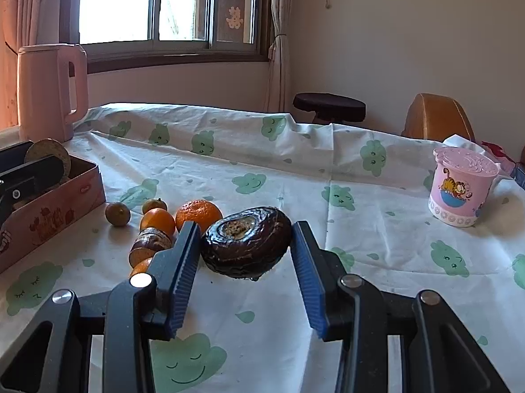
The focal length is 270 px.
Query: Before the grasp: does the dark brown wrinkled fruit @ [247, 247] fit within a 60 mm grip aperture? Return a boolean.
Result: True
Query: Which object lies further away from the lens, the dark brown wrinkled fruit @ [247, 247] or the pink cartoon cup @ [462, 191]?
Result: The pink cartoon cup
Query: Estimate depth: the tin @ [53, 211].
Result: Roughly 23.2 cm
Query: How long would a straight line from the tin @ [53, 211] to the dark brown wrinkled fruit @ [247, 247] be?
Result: Roughly 23.8 cm
